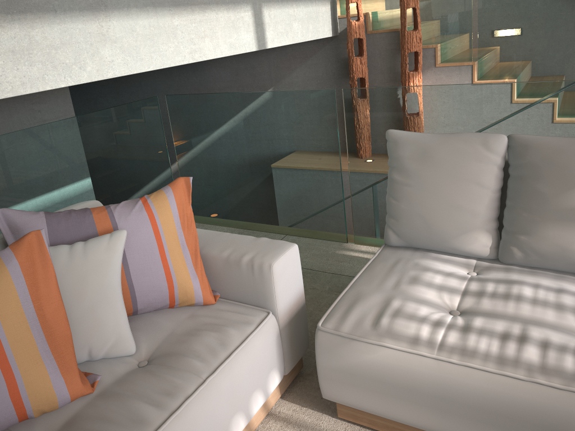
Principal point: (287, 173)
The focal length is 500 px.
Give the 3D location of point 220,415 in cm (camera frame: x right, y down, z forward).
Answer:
(-20, 73, 151)

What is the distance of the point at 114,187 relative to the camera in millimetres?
3256

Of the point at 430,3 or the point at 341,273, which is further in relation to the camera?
the point at 430,3

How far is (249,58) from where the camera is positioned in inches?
217

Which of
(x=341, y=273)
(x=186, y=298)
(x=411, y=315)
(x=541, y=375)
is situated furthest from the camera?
(x=341, y=273)

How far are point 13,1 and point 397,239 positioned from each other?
75.9 inches

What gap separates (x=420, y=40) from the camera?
438 cm

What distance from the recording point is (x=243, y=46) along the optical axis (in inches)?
140

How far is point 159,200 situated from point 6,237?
0.51 m

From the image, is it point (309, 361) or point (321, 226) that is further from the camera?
point (321, 226)

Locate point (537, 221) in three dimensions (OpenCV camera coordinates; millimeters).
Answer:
(908, 173, 1806)

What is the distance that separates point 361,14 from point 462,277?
3.28 metres

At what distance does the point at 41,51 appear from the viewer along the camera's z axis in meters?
2.23

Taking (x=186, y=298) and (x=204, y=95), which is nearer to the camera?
(x=186, y=298)

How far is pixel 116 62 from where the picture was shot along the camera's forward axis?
259 cm

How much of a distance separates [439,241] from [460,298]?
0.32 m

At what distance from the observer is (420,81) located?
14.7ft

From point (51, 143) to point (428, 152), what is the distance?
6.91ft

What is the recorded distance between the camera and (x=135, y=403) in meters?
1.37

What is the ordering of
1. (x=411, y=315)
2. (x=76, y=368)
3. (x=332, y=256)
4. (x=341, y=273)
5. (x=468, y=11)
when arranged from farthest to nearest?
(x=468, y=11)
(x=332, y=256)
(x=341, y=273)
(x=411, y=315)
(x=76, y=368)

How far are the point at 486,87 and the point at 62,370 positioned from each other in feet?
7.10

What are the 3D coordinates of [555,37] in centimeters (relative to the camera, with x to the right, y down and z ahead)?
(219, -112, 406)

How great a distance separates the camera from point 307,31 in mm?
4340
